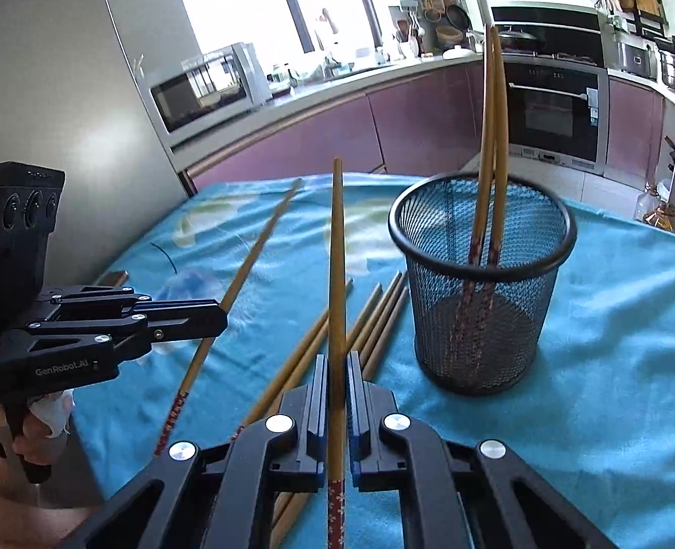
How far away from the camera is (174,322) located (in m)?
0.144

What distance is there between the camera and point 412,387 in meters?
0.172

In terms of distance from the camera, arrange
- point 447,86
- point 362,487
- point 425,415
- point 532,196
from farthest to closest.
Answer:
point 447,86 → point 425,415 → point 532,196 → point 362,487

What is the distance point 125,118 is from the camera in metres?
0.440

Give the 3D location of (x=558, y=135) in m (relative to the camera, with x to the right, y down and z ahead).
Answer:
(1.509, -0.969, 1.570)

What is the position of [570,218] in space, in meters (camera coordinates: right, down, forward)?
(0.103, -0.026, 0.108)

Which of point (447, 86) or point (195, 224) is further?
point (447, 86)

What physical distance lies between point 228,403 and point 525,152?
7.888 ft

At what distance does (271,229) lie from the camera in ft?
1.189

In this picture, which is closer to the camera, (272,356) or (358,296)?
(272,356)

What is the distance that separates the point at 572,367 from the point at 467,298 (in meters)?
0.108

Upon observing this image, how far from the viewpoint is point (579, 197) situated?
4.524 ft

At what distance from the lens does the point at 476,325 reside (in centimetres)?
12.3

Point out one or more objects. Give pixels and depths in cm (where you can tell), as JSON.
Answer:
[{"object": "mesh cup", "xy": [484, 286]}, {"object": "microwave", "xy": [206, 88], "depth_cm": 76.0}]

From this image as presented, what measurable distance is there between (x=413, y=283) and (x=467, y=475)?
9.1cm

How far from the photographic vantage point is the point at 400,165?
4.164 feet

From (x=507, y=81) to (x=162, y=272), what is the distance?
2270 millimetres

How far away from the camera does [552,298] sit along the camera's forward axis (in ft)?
0.610
